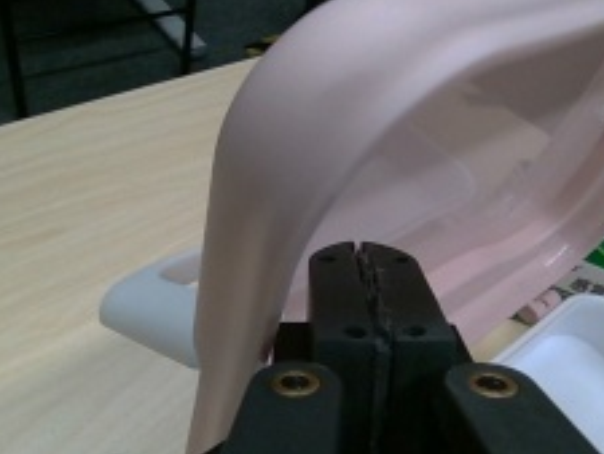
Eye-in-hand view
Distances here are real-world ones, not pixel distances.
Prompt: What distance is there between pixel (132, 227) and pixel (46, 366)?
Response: 0.115 m

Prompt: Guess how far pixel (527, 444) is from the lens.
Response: 0.060 m

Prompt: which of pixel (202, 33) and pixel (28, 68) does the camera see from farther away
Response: pixel (202, 33)

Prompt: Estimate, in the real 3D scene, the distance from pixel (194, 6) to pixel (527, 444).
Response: 1.465 m

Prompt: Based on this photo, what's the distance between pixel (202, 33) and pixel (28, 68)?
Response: 0.499 m

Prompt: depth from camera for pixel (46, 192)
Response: 0.410 m

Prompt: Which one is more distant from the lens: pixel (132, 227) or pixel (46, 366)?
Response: pixel (132, 227)

